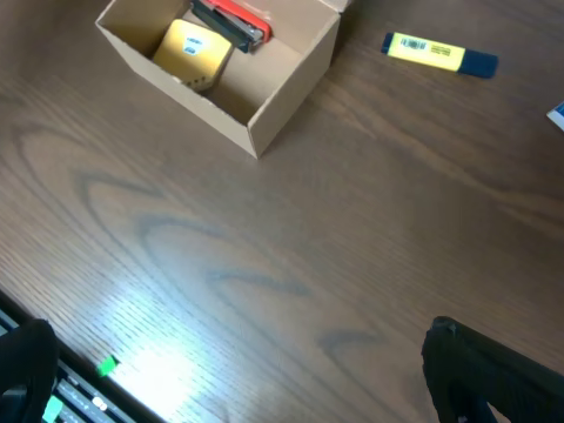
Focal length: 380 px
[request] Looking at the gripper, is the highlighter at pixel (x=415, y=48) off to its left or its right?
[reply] Right.
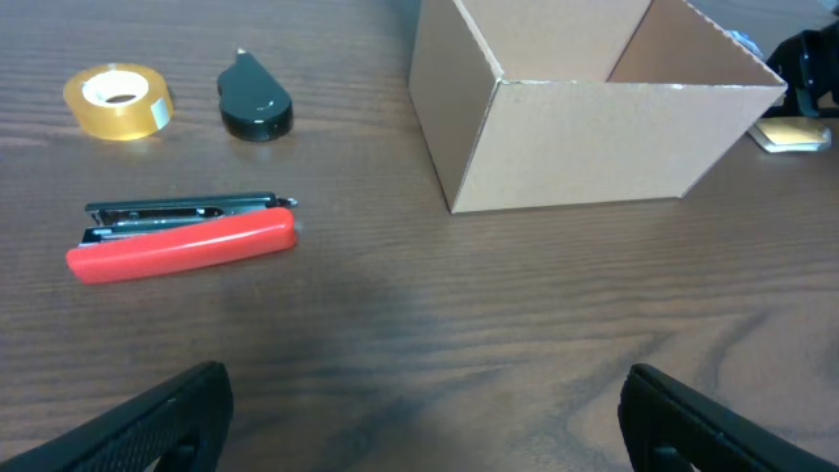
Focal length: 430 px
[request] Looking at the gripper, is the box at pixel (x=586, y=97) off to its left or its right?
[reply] Right.
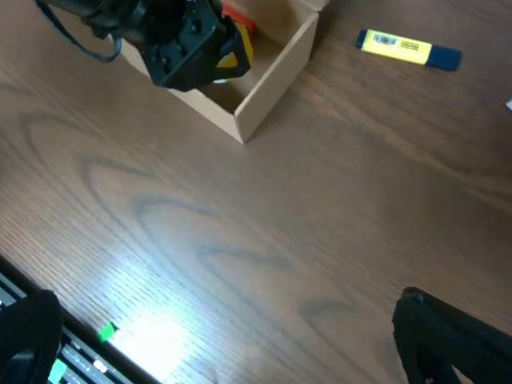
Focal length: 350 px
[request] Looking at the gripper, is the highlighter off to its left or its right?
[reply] Right.
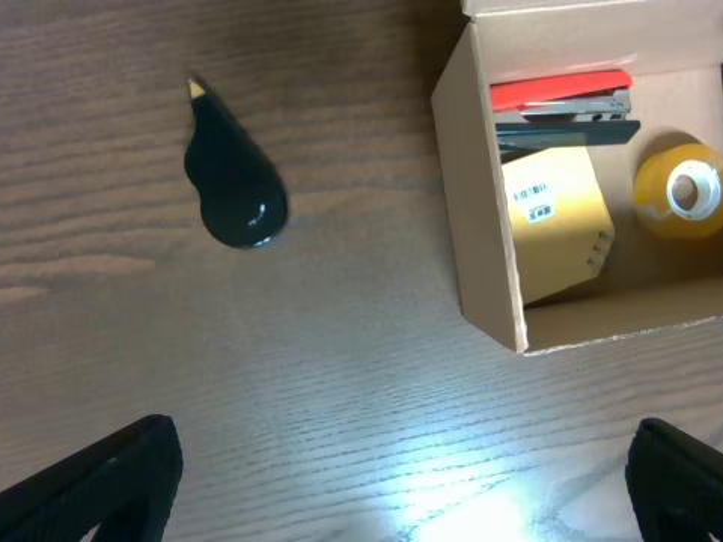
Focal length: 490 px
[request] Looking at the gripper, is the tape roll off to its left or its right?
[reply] Right.
